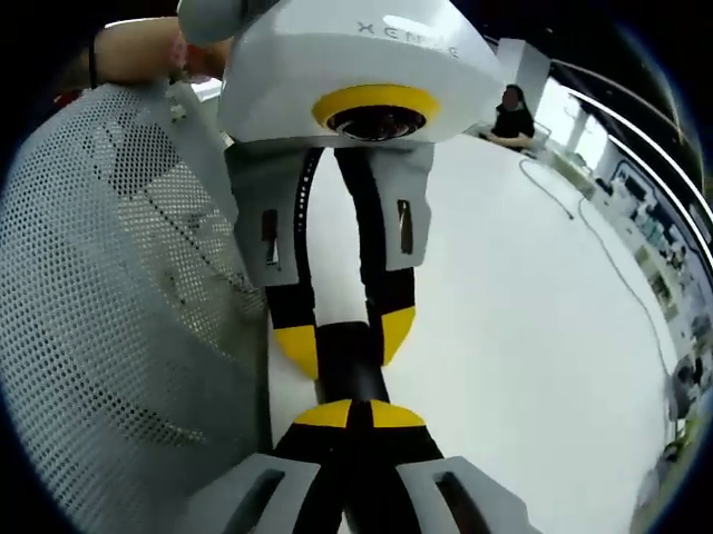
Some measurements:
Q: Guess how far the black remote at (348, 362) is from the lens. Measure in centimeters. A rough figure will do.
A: 13 cm
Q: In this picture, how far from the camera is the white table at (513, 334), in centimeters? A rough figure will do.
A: 17 cm
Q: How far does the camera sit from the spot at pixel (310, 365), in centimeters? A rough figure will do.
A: 13 cm
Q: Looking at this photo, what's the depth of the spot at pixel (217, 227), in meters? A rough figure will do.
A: 0.16 m
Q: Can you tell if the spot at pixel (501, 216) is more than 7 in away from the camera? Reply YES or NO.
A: YES
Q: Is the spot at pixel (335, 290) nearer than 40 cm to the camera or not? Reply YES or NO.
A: YES
